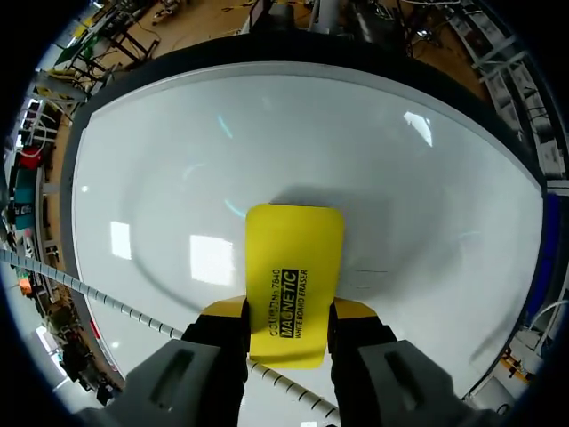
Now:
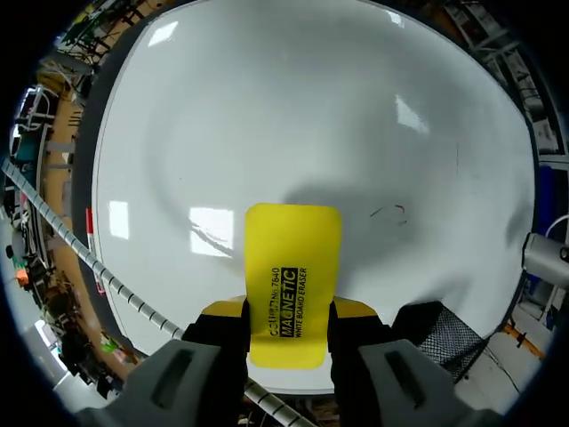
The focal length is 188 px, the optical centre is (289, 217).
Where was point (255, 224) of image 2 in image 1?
moved
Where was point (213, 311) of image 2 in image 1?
on the gripper
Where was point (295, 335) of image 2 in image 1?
moved
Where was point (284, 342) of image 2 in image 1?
moved
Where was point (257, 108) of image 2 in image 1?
hidden
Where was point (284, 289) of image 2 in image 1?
moved
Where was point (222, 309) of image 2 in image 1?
on the gripper
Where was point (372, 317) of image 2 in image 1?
on the gripper
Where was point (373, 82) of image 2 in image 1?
hidden
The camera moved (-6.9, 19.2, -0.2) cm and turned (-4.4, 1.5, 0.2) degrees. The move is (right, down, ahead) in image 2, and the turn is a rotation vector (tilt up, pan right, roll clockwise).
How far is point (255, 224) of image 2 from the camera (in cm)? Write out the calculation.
Match in image 1: it moved, so can't triangulate
Depth ~ 8.7 cm
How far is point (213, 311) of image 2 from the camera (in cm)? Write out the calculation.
Match in image 1: it moves with the camera, so can't triangulate
Depth ~ 7.8 cm
